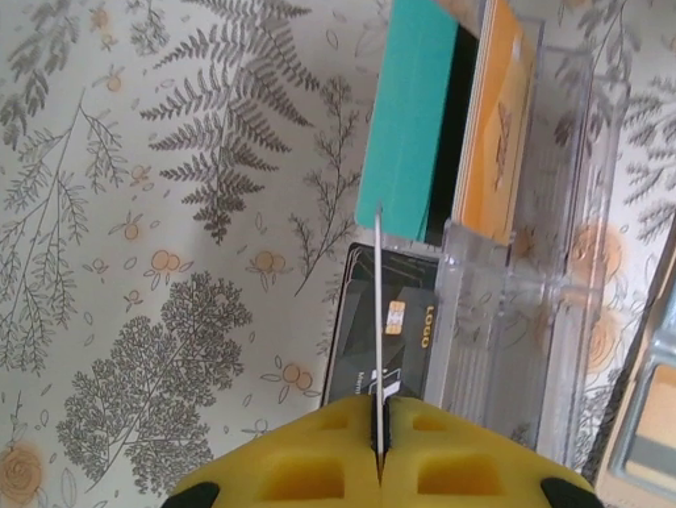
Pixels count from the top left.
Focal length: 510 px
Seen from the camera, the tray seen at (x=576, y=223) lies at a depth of 25.4 cm.
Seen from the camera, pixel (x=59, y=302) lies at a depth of 30.1 cm.
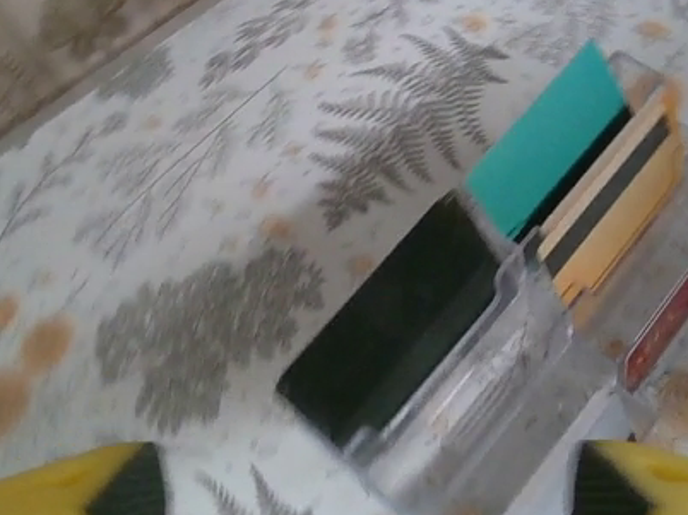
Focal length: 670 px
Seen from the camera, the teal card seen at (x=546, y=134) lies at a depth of 26.0 cm.
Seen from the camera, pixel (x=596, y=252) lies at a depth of 26.7 cm.
